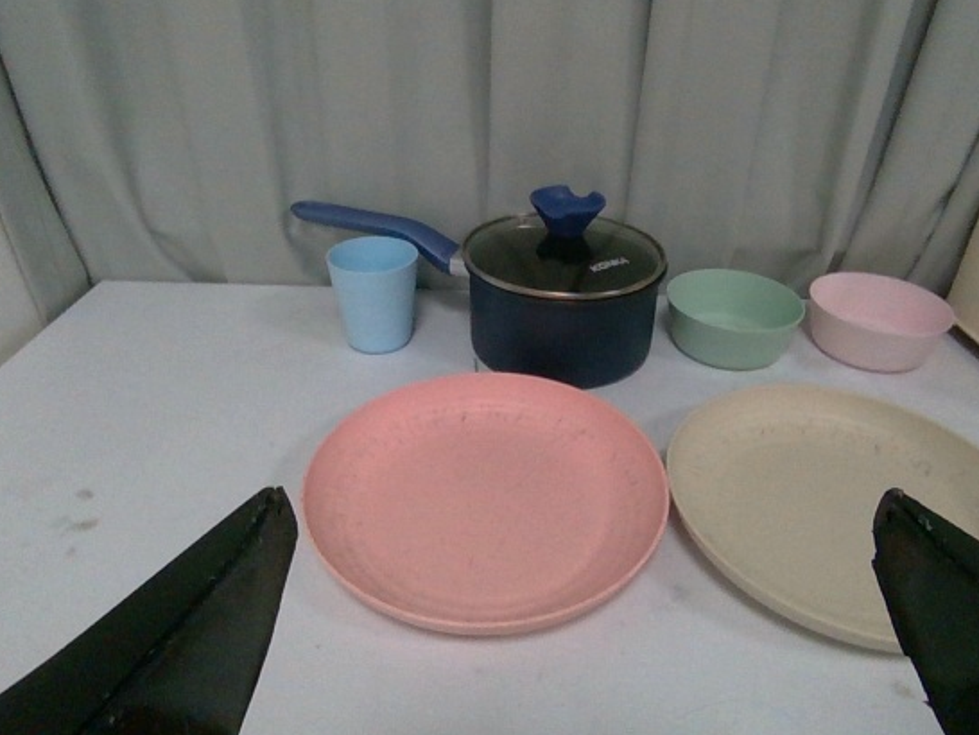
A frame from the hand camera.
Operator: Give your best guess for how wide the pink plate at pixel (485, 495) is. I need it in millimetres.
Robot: I'd say 219 millimetres.
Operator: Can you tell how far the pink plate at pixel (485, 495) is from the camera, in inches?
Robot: That's 18.4 inches.
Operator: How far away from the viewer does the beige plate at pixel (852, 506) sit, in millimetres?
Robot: The beige plate at pixel (852, 506) sits about 462 millimetres away.
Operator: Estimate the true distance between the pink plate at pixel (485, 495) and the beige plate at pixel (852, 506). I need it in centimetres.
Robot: Approximately 23.9 centimetres.
